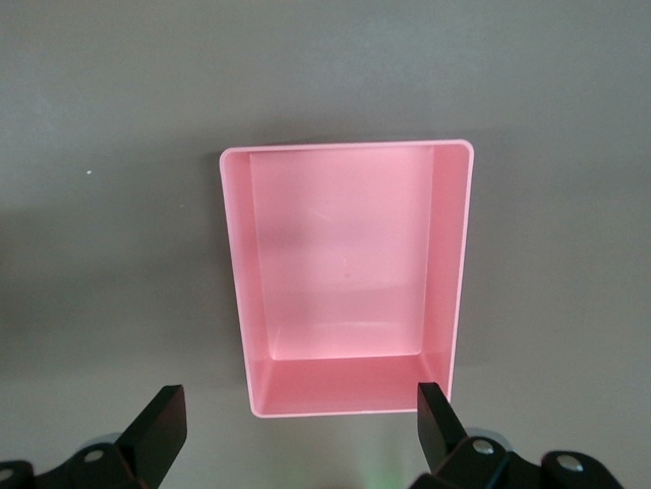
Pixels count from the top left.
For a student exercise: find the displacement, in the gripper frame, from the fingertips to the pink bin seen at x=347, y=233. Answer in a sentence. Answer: The fingertips need to go 3.9 cm to the right, 3.6 cm up and 34.2 cm forward.
